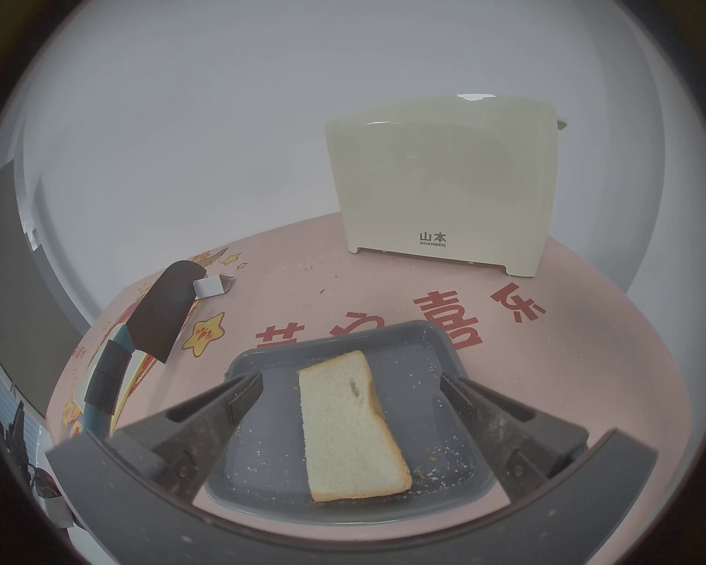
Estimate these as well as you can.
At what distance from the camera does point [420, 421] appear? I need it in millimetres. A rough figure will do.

122

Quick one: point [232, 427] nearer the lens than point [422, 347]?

Yes.

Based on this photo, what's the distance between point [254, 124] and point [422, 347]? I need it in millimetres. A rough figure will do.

513

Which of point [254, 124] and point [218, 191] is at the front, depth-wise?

point [254, 124]

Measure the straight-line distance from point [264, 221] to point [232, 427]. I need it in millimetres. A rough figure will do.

445

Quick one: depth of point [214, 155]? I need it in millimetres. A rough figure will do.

339

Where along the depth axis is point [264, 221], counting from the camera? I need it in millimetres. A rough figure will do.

424

